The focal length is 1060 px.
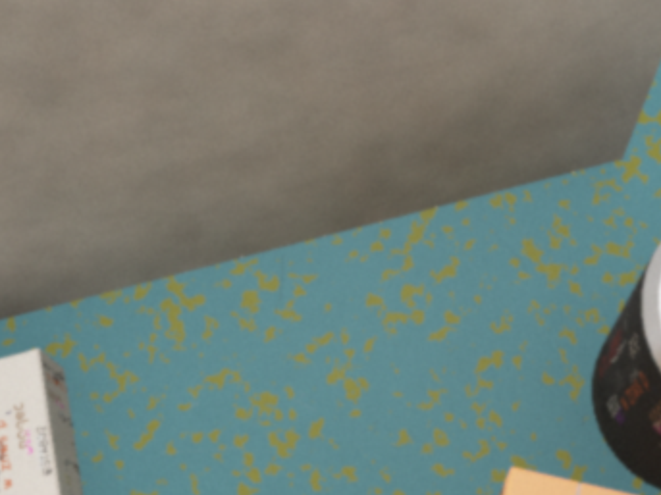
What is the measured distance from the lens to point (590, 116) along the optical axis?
0.382m

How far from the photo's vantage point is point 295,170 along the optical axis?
0.366 meters

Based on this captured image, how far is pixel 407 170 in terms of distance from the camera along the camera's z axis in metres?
0.388

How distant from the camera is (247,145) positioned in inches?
13.47

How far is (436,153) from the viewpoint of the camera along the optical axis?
38.0 centimetres

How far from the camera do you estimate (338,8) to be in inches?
11.14

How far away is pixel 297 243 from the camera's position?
426mm

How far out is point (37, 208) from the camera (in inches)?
13.74
